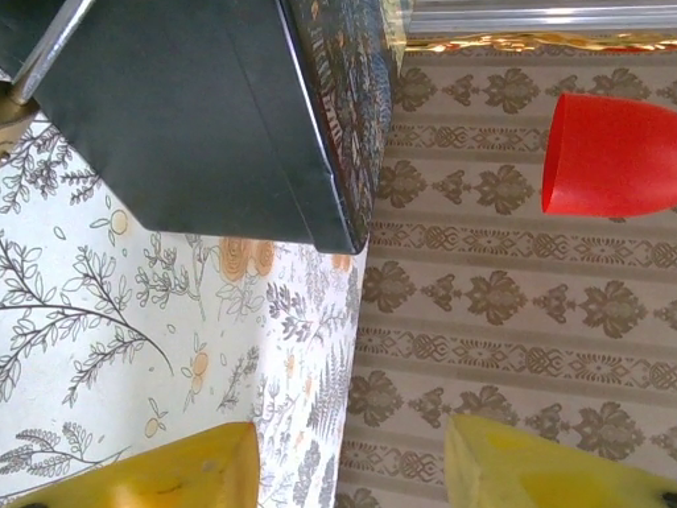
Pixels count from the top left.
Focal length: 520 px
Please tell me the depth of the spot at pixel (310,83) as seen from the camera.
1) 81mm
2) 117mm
2
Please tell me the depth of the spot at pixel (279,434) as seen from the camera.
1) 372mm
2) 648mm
1
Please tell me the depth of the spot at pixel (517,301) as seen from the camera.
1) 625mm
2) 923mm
1
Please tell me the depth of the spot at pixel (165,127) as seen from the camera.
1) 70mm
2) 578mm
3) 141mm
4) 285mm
3
